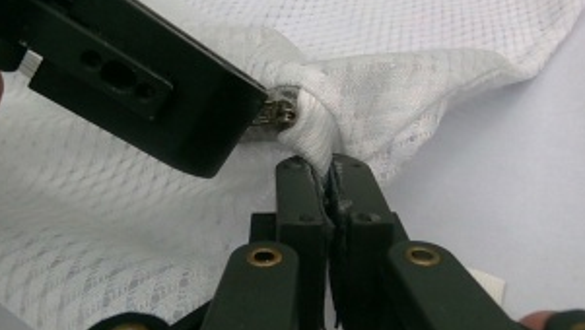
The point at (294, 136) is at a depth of 0.114 metres.
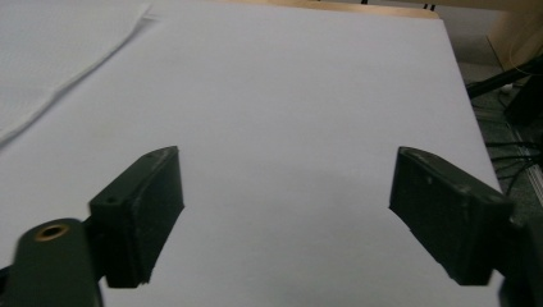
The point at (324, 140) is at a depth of 0.211 metres.
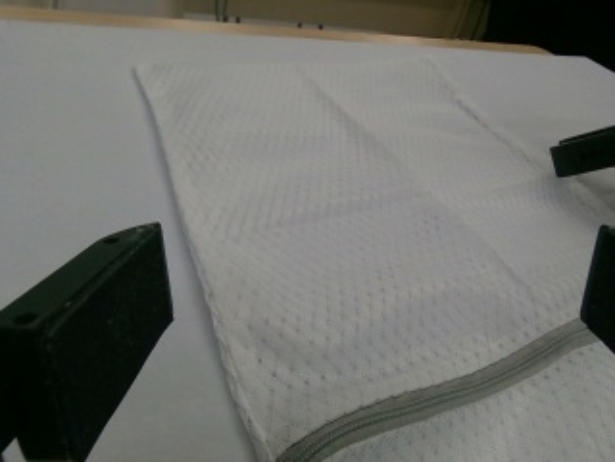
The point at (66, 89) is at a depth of 0.319 metres.
